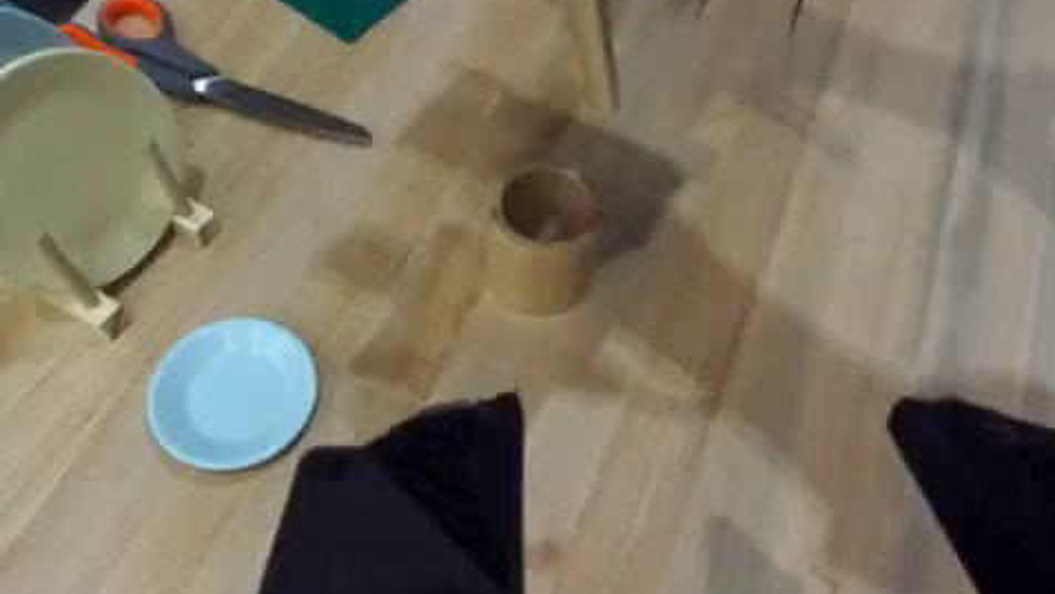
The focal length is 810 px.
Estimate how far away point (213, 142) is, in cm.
46.4
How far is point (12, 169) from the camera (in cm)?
34.2
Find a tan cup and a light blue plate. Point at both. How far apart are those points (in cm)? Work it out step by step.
Tan cup: at (539, 260), depth ≈ 38.0 cm
Light blue plate: at (233, 388), depth ≈ 39.3 cm
Difference in the image plane ≈ 16.1 cm
Depth difference = 39.3 − 38.0 = 1.3 cm
Distance = √(difference in the image plane² + depth difference²) = √(16.1² + 1.3²) = 16.2 cm
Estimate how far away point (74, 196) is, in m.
0.37
